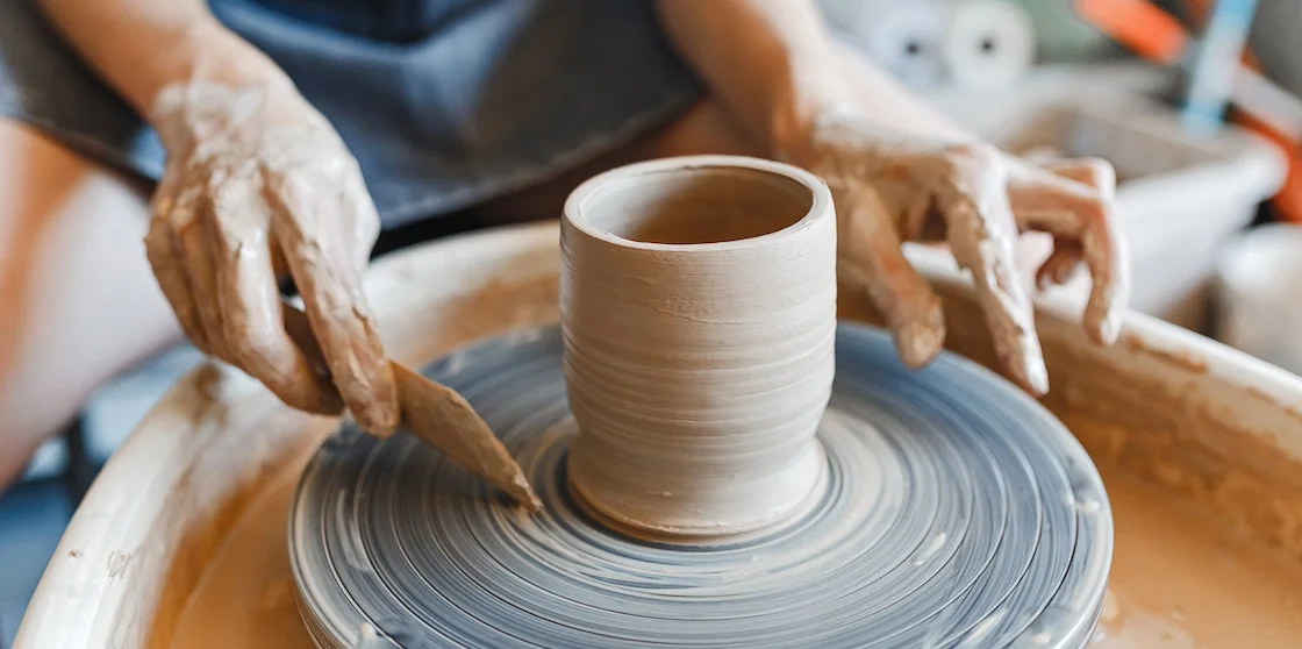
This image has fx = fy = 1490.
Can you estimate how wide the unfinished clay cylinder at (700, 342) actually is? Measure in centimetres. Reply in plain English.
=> To fit around the unfinished clay cylinder at (700, 342), the fingers should spread 10 centimetres.
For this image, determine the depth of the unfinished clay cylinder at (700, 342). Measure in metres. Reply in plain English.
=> The distance from the camera to the unfinished clay cylinder at (700, 342) is 0.52 metres.
